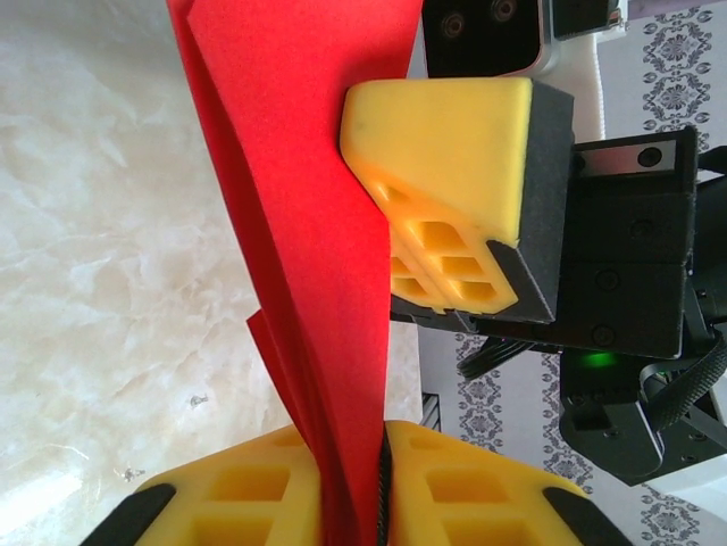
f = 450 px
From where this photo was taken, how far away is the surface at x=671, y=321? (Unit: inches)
About 4.3 inches

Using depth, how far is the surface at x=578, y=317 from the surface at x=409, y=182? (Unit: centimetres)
About 7.1 centimetres

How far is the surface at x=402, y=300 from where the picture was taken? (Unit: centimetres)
About 13.0 centimetres

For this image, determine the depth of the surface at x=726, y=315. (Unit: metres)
About 0.167 metres

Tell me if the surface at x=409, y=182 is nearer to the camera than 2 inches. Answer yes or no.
No

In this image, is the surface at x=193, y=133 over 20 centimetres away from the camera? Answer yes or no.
Yes

